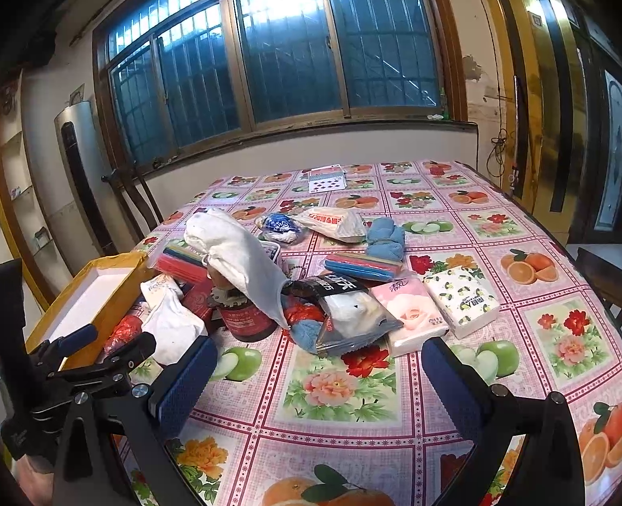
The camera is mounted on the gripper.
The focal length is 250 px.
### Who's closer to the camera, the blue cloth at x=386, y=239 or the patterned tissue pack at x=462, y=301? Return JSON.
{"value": "patterned tissue pack"}

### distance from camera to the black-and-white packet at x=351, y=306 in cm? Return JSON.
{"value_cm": 19.1}

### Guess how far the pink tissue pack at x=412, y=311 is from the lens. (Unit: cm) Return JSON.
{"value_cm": 20.5}

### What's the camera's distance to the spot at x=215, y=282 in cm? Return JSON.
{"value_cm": 20.2}

